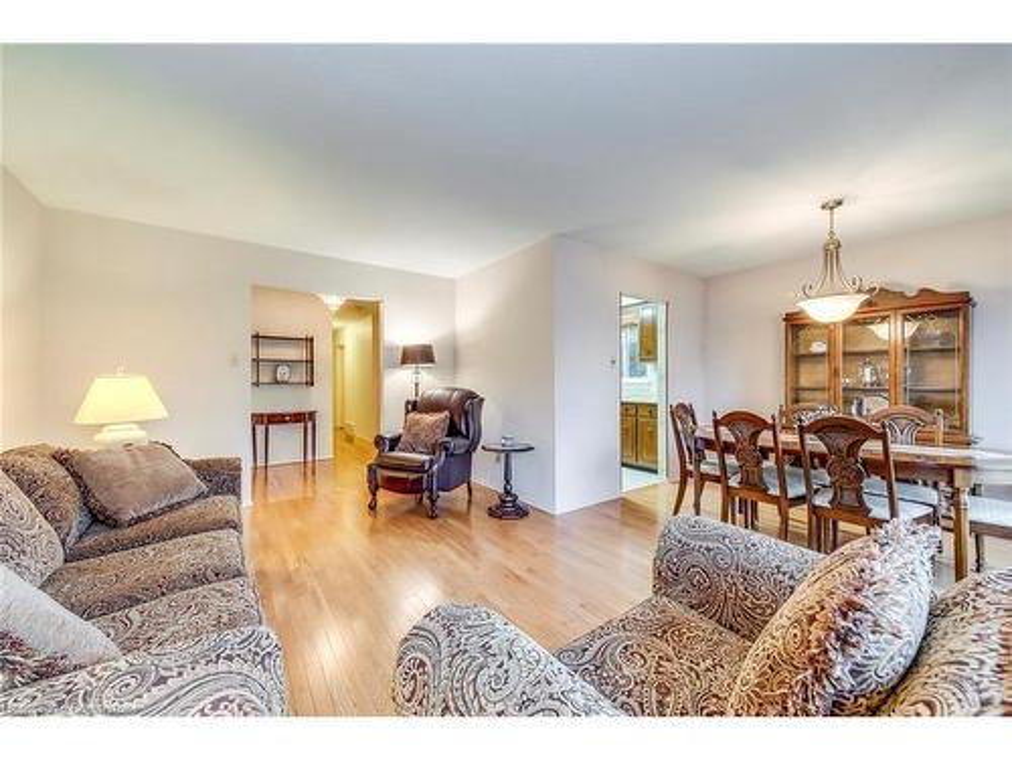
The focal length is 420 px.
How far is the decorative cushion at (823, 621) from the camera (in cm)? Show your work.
Edges: (930, 526), (773, 715)
Real span ≈ 35.6 cm
Span in the image = √((930 − 773)² + (715 − 526)²) = 246 px
Distance from the camera = focal length × real span / span in the image = 420 × 35.6 / 246 = 60.8 cm
